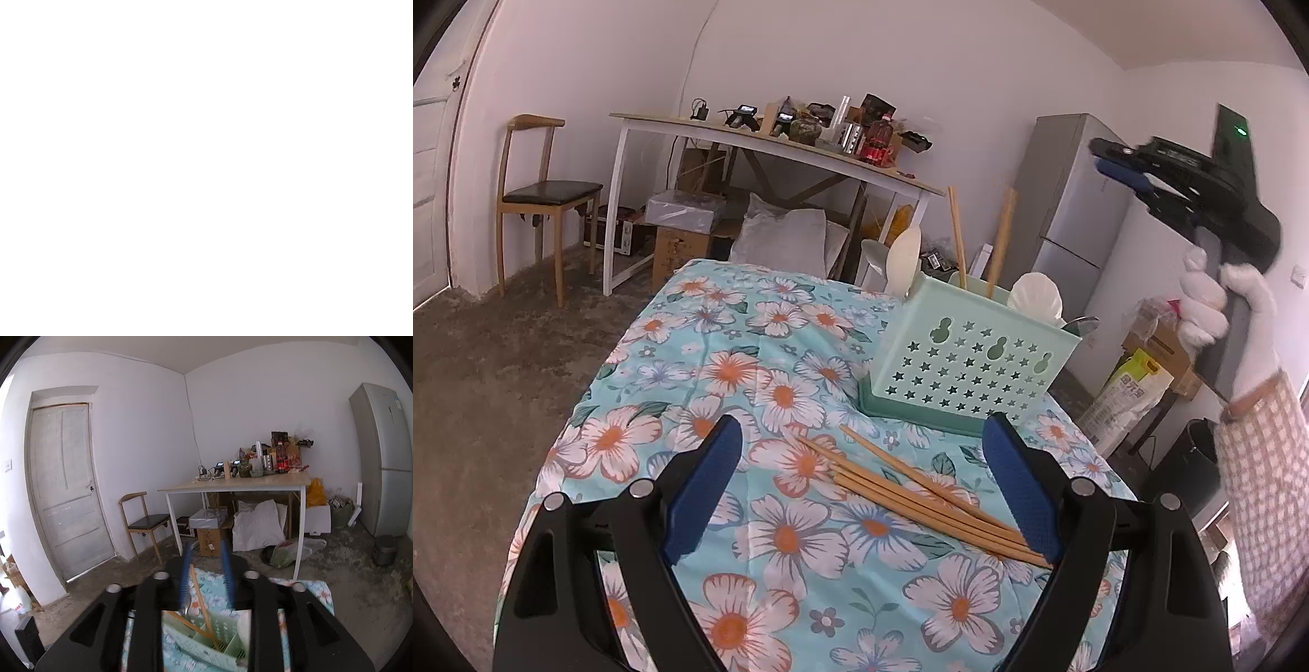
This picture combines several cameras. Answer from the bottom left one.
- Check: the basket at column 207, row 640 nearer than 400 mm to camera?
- Yes.
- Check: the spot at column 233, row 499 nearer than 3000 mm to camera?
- Yes.
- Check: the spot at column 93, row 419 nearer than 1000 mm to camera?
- No.
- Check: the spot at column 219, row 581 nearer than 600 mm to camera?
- Yes.
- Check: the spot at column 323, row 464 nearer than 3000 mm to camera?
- Yes.
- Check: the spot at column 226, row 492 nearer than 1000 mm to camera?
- No.
